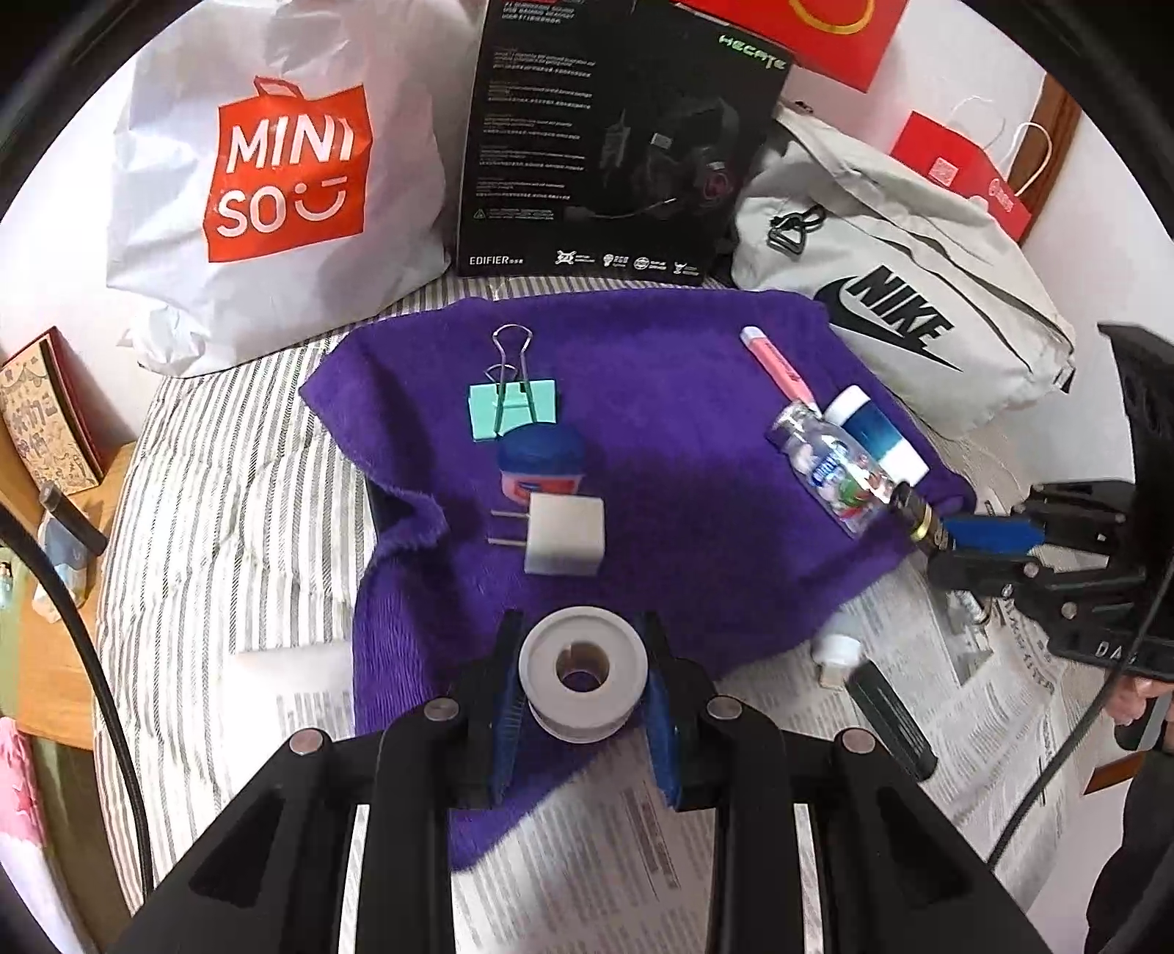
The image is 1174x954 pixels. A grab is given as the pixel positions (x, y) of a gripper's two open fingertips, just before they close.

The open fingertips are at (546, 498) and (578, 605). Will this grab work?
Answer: No

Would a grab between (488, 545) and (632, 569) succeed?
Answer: Yes

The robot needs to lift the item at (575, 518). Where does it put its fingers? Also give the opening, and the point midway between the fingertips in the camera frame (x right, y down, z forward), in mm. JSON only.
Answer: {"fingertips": [[500, 545], [621, 552]], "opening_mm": 50, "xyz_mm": [-8, 16, 184]}

